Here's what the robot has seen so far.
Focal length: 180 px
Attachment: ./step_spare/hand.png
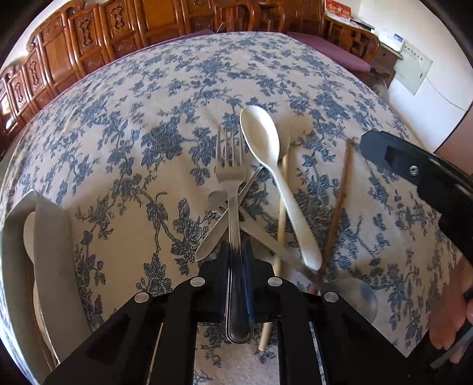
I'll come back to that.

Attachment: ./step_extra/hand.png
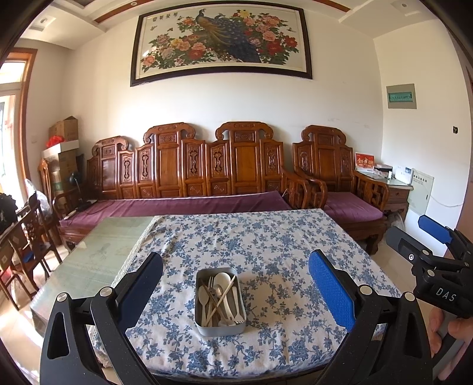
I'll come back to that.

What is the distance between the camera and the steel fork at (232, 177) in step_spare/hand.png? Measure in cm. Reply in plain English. The range from the camera to the steel fork at (232, 177) in step_spare/hand.png is 15.6 centimeters.
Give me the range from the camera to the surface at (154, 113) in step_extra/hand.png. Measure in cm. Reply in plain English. The z-distance from the camera to the surface at (154, 113) in step_extra/hand.png is 147.8 centimeters.
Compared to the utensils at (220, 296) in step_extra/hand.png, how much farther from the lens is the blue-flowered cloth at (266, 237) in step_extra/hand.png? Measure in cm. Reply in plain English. The difference in camera distance, the blue-flowered cloth at (266, 237) in step_extra/hand.png minus the utensils at (220, 296) in step_extra/hand.png, is 31.9 centimeters.
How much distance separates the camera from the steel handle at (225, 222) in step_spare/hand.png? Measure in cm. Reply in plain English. The steel handle at (225, 222) in step_spare/hand.png lies at roughly 13.8 centimeters from the camera.
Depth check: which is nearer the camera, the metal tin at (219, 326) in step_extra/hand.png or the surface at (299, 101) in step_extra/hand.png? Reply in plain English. Comparing the metal tin at (219, 326) in step_extra/hand.png with the surface at (299, 101) in step_extra/hand.png, the nearer to the camera is the metal tin at (219, 326) in step_extra/hand.png.
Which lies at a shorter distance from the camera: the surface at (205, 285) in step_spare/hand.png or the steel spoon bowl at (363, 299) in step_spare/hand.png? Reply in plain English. Weighing the surface at (205, 285) in step_spare/hand.png against the steel spoon bowl at (363, 299) in step_spare/hand.png for camera distance, the nearer is the surface at (205, 285) in step_spare/hand.png.
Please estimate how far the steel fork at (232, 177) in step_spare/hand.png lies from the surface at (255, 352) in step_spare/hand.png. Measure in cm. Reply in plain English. The estimated distance from the surface at (255, 352) in step_spare/hand.png to the steel fork at (232, 177) in step_spare/hand.png is 14.2 centimeters.
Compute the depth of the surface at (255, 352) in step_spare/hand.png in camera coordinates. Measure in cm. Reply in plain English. The depth of the surface at (255, 352) in step_spare/hand.png is 9.7 centimeters.
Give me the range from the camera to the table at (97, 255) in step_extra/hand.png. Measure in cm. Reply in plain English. The table at (97, 255) in step_extra/hand.png sits 61.4 centimeters from the camera.
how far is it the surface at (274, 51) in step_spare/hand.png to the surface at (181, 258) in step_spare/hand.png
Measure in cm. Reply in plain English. A string stretched from the surface at (274, 51) in step_spare/hand.png to the surface at (181, 258) in step_spare/hand.png would measure 44.0 centimeters.
